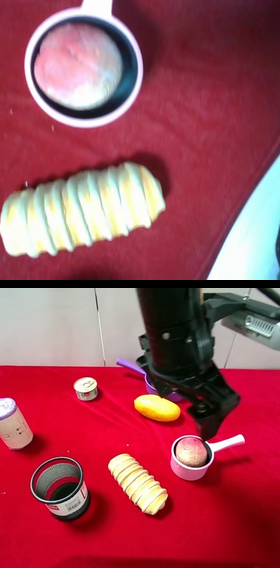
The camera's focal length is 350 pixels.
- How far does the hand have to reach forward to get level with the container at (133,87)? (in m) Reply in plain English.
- Roughly 0.176m.
